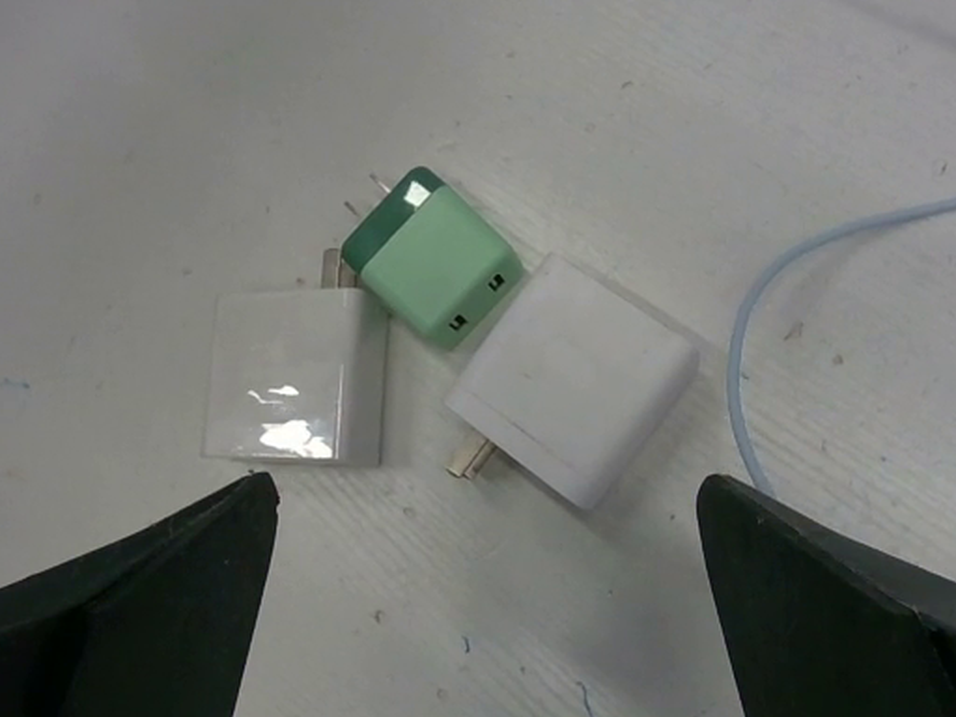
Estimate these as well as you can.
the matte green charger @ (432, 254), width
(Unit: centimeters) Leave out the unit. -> 4.9
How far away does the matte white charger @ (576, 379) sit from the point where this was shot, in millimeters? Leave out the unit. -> 207
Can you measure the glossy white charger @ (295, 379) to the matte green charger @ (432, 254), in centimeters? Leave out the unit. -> 5.8
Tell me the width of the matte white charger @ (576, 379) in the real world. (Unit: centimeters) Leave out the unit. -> 5.5
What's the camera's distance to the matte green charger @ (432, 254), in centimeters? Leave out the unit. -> 22.9
